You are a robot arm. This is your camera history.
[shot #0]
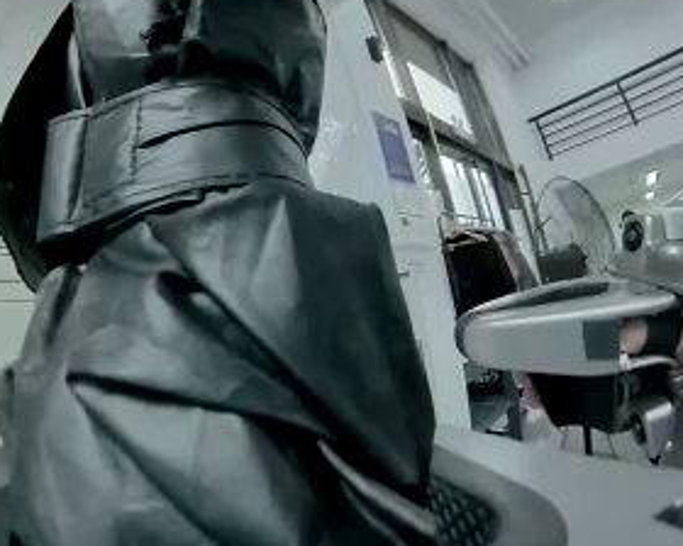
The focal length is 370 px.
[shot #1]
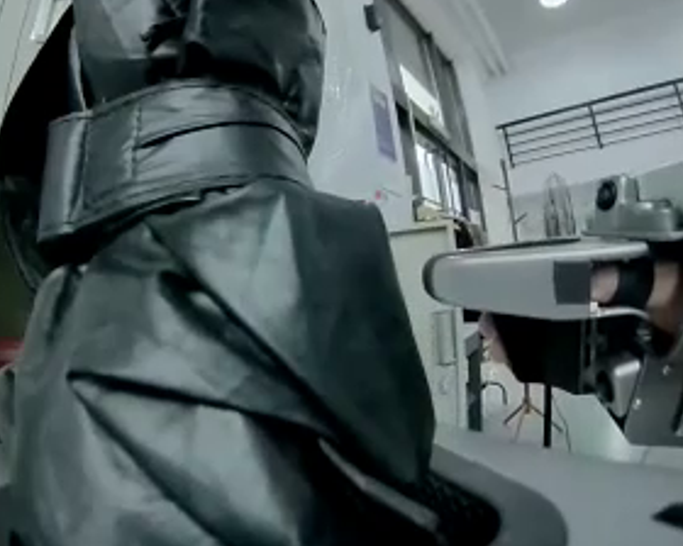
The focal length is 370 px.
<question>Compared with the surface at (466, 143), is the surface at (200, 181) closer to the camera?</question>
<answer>yes</answer>
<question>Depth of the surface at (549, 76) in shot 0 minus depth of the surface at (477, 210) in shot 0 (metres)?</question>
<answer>Roughly 1.66 metres farther from the camera.</answer>
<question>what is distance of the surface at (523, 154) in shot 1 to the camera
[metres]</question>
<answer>I'd estimate 5.79 metres.</answer>
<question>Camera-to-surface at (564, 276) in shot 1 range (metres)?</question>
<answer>Depth: 0.16 metres.</answer>
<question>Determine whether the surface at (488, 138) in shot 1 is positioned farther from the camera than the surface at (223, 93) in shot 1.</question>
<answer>yes</answer>
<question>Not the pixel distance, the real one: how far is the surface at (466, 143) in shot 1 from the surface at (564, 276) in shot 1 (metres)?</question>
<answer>Looks like 5.70 metres.</answer>
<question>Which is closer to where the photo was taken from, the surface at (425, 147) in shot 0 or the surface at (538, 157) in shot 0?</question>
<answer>That would be the surface at (425, 147) in shot 0.</answer>
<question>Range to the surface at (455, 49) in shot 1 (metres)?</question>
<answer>5.23 metres or so.</answer>
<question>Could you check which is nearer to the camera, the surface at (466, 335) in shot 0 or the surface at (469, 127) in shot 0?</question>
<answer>That would be the surface at (466, 335) in shot 0.</answer>
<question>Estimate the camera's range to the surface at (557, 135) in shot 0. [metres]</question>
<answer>Estimated at 5.54 metres.</answer>
